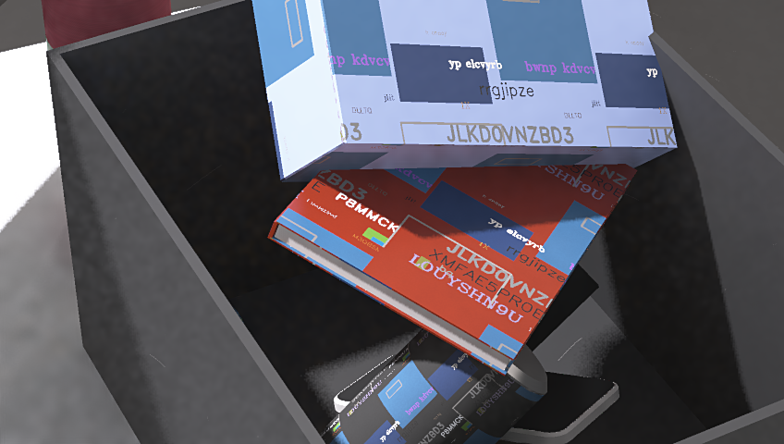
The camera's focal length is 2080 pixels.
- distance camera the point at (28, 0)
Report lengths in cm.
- 314.6 cm
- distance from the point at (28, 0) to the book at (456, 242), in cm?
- 222.0 cm
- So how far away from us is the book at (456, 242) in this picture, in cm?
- 103.1 cm
